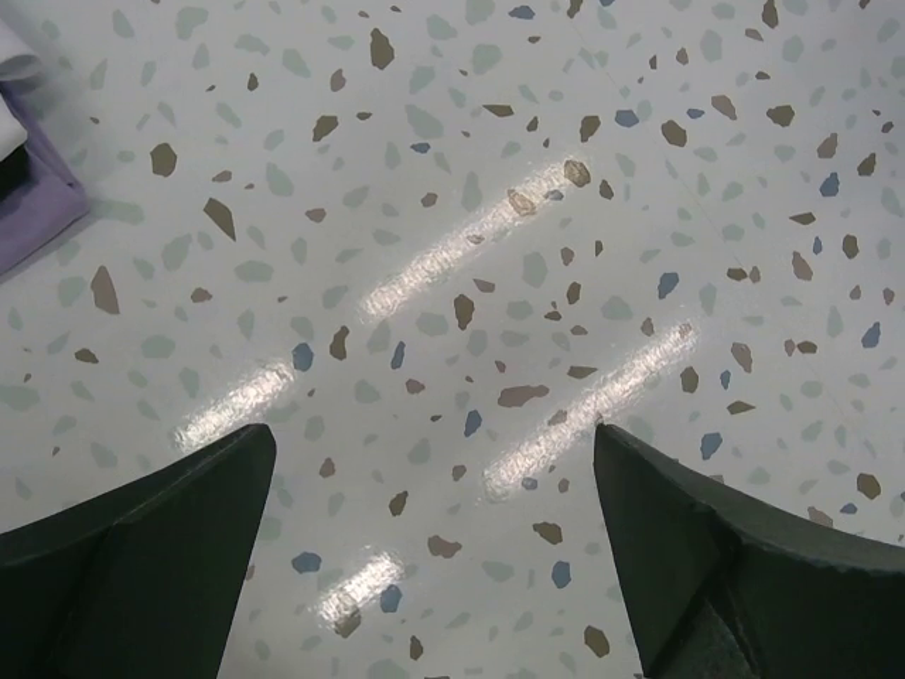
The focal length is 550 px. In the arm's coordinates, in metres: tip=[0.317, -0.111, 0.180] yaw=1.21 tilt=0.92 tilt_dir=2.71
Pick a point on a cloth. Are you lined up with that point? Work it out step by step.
Cloth: at (48, 201)
Spot straight below the gripper: (415, 407)
Error right in the picture: about -0.188 m
Error up in the picture: about 0.105 m
Picture right, in the arm's axes = (cos(yaw), sin(yaw)) = (cos(1.21), sin(1.21)) = (0.353, 0.936)
Picture up, in the arm's axes = (-sin(yaw), cos(yaw)) = (-0.936, 0.353)
Move = error right * picture right + error up * picture up = -0.188 * (0.353, 0.936) + 0.105 * (-0.936, 0.353) = (-0.165, -0.139) m
New position = tip + move = (0.317, -0.111) + (-0.165, -0.139) = (0.152, -0.250) m
Distance to move = sqrt((-0.165)^2 + (-0.139)^2) = 0.216 m
Lined up (within 0.02 m)? 0.216 >= 0.02, so no
